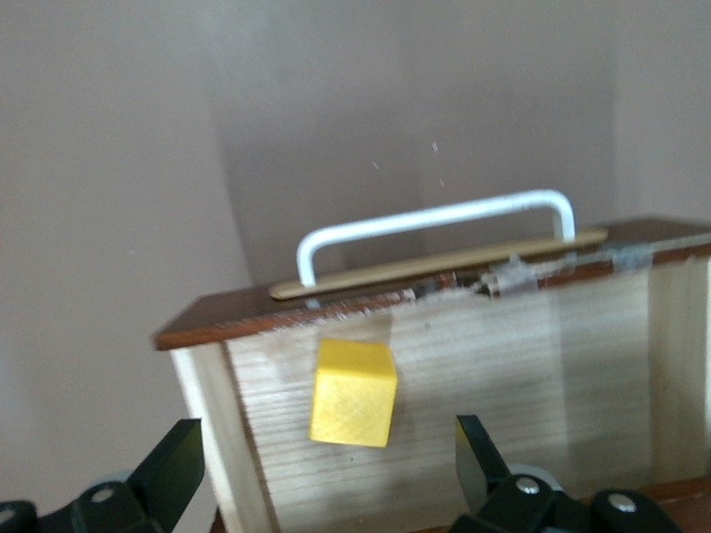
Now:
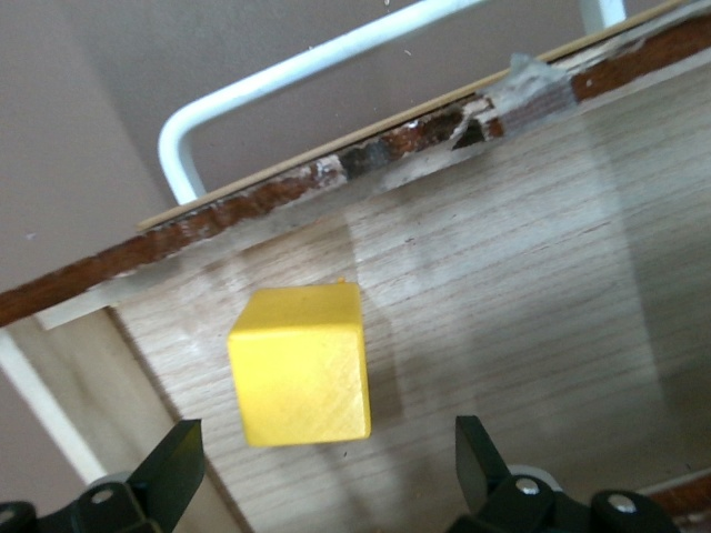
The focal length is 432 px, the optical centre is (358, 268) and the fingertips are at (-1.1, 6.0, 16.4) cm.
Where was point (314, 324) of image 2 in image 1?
[369, 372]
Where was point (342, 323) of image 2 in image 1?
[386, 375]
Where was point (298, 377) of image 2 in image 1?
[352, 401]
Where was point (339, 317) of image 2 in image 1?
[383, 370]
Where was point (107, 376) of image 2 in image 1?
[217, 378]
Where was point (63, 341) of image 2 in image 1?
[204, 352]
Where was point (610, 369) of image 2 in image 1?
[538, 431]
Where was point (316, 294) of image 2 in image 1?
[365, 350]
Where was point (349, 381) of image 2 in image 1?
[381, 410]
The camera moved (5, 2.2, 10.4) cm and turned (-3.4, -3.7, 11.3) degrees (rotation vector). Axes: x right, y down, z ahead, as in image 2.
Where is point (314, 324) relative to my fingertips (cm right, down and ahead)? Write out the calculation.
Match in image 1: (369, 372)
Lens distortion: small
Corrected for the turn = (369, 372) rotated by (3.4, 3.7, -11.3) degrees = (414, 339)
Disparity in x = 414 - 314 = 100 px
Pixels from centre = 414 - 358 = 56 px
Depth = (focal length × move right - pixels from centre × move ahead) / disparity = (432 × 5 - 56 × 10.4) / 100 = (2160 - 582.4) / 100 = 1577.6 / 100 = 15.8 cm
Right of the camera = (x - centre x) × depth / focal length = (314 - 358) × 15.8 / 432 = -1.6 cm
Down from the camera = (y - centre y) × depth / focal length = (324 - 268) × 15.8 / 432 = 2.0 cm
From the fingertips = (right, down, depth) - fingertips = (-1.6, 2.0, 15.8) - (-1.1, 6.0, 16.4) = (-0.5, -4.0, -0.6) cm
Between the fingers? no
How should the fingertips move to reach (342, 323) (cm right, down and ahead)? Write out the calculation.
Match in image 1: (386, 375)
Lens distortion: small
Corrected for the turn = (386, 375) rotated by (3.4, 3.7, -11.3) degrees = (431, 339)
Disparity in x = 431 - 342 = 89 px
Pixels from centre = 431 - 358 = 73 px
Depth = (focal length × move right - pixels from centre × move ahead) / disparity = (432 × 5 - 73 × 10.4) / 89 = (2160 - 759.2) / 89 = 1400.8 / 89 = 15.7 cm
Right of the camera = (x - centre x) × depth / focal length = (342 - 358) × 15.7 / 432 = -0.6 cm
Down from the camera = (y - centre y) × depth / focal length = (323 - 268) × 15.7 / 432 = 2.0 cm
From the fingertips = (right, down, depth) - fingertips = (-0.6, 2.0, 15.7) - (-1.1, 6.0, 16.4) = (0.5, -4.0, -0.7) cm
Between the fingers? no
